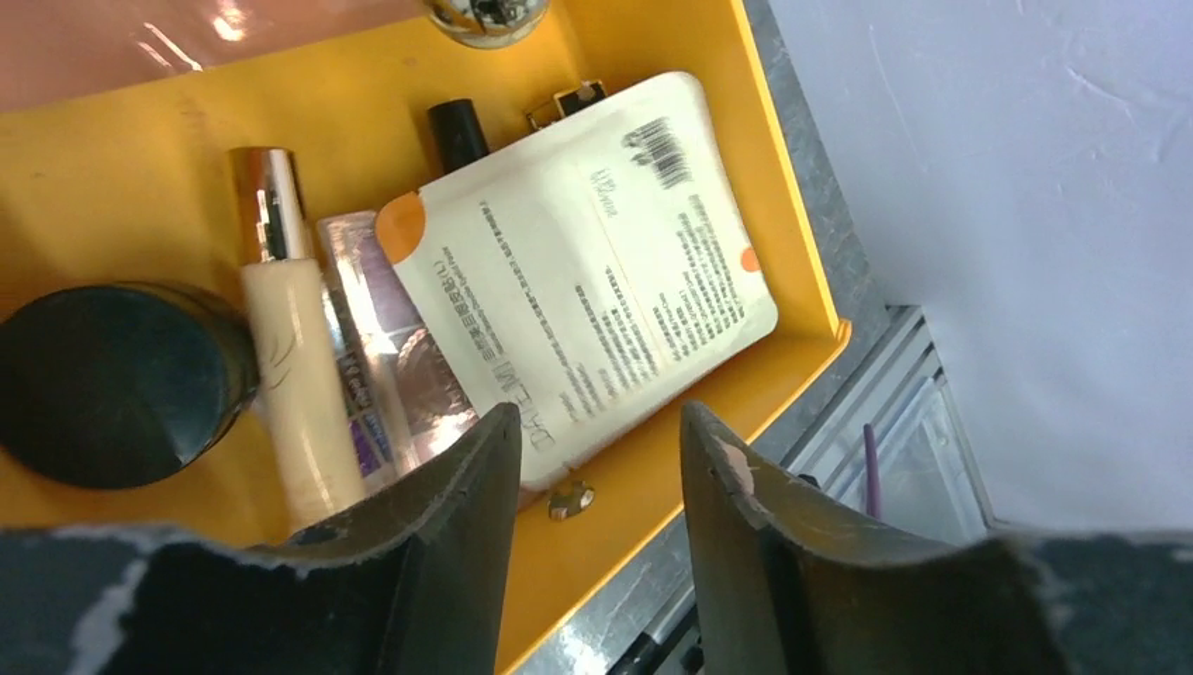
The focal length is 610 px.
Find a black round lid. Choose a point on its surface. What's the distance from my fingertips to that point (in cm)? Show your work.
Where the fingertips would meet: at (598, 415), depth ~ 14.9 cm
Black round lid: at (113, 384), depth ~ 12.6 cm
Ahead = object depth - fingertip depth = 12.6 - 14.9 = -2.3 cm
Right of the fingertips ~ -10.1 cm
Down from the fingertips ~ -0.9 cm
Straight-line distance = sqrt(ahead**2 + right**2 + down**2) = sqrt((-2.3)**2 + (-10.1)**2 + (-0.9)**2) = 10.4 cm
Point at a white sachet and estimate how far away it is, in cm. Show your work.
Location: (591, 267)
Edge pixels: (444, 356), (738, 213)
Size in pixels = sqrt((738 - 444)**2 + (356 - 213)**2) = 327 px
Real size ~ 11.2 cm
Depth = focal length * real size / size in pixels = 610 * 11.2 / 327 = 20.9 cm
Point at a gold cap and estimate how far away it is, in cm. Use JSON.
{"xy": [269, 207], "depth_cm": 15.1}
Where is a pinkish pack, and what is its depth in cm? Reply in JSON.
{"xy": [403, 353], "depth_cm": 17.9}
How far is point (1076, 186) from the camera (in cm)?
41.3
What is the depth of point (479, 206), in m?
0.177
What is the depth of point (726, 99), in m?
0.199
